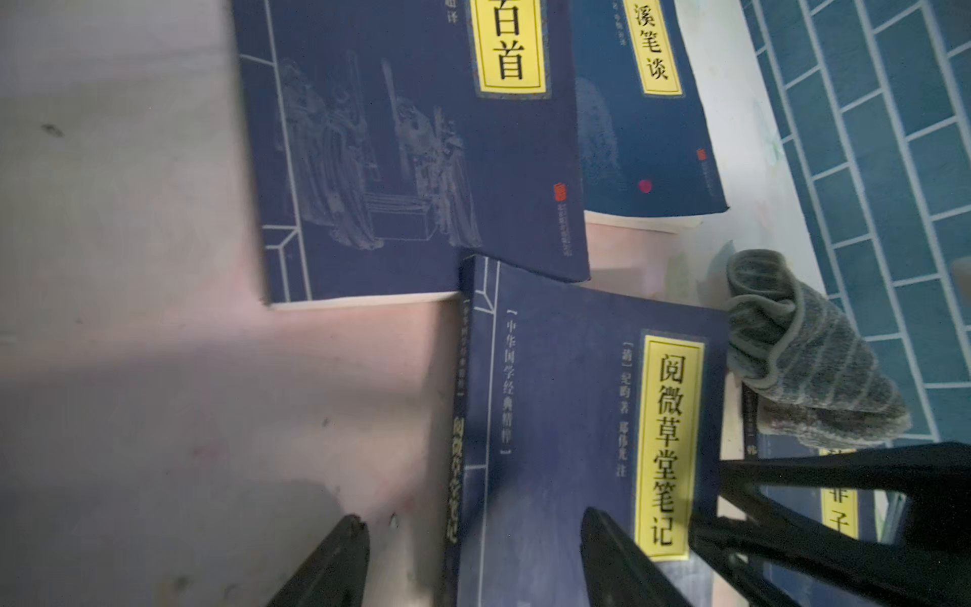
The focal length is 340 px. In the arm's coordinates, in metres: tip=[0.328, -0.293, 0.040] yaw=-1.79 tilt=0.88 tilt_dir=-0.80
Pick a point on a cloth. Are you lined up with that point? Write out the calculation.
Cloth: at (804, 363)
Where the gripper would land if lowered vertically: (449, 505)
Error right in the picture ≈ 0.237 m
Error up in the picture ≈ 0.054 m
Picture right, in the arm's axes = (cos(yaw), sin(yaw)) = (cos(-1.79), sin(-1.79)) = (-0.217, -0.976)
Picture up, in the arm's axes = (-sin(yaw), cos(yaw)) = (0.976, -0.217)
Move = error right * picture right + error up * picture up = 0.237 * (-0.217, -0.976) + 0.054 * (0.976, -0.217) = (0.001, -0.243) m
New position = tip + move = (0.328, -0.293) + (0.001, -0.243) = (0.329, -0.536) m
Distance to move = sqrt(0.001^2 + (-0.243)^2) = 0.243 m
Lined up (within 0.02 m)? 0.243 >= 0.02, so no
